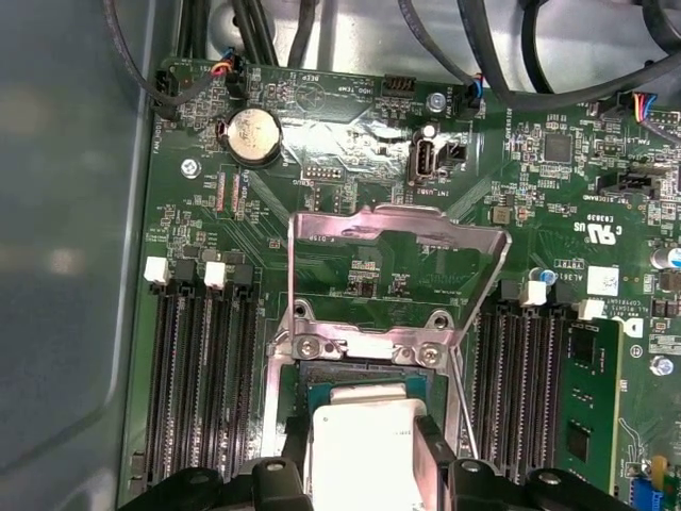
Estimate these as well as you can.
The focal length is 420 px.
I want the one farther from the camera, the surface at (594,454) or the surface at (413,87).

the surface at (413,87)

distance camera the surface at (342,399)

approximately 0.155 m

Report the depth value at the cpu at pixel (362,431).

approximately 0.149 m

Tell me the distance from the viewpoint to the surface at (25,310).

approximately 0.104 m

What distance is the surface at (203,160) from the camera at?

approximately 0.164 m

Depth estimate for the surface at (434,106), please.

approximately 0.169 m

